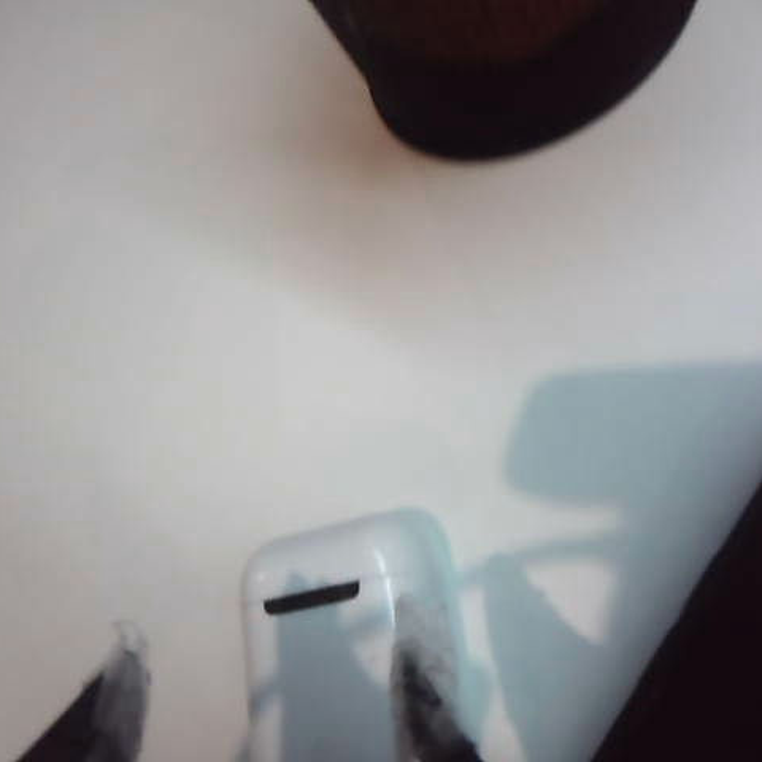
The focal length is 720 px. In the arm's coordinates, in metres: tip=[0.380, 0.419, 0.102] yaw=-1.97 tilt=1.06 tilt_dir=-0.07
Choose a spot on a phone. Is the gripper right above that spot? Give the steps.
Phone: at (334, 659)
Where the gripper would land: (395, 673)
Error right in the picture ≈ -0.013 m
Error up in the picture ≈ 0.002 m
Picture right, in the arm's axes = (cos(yaw), sin(yaw)) = (cos(-1.97), sin(-1.97)) = (-0.389, -0.921)
Picture up, in the arm's axes = (-sin(yaw), cos(yaw)) = (0.921, -0.389)
Move = error right × picture right + error up × picture up = -0.013 × (-0.389, -0.921) + 0.002 × (0.921, -0.389) = (0.007, 0.011) m
Target = tip + move = (0.380, 0.419) + (0.007, 0.011) = (0.387, 0.430) m
Distance to move = √(0.007² + 0.011²) = 0.013 m
Lined up (within 0.02 m)? 0.013 < 0.02, so yes
